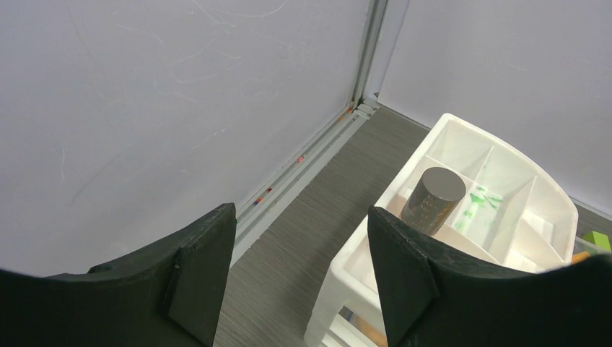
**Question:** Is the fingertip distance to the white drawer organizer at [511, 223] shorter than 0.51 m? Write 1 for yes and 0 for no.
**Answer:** 1

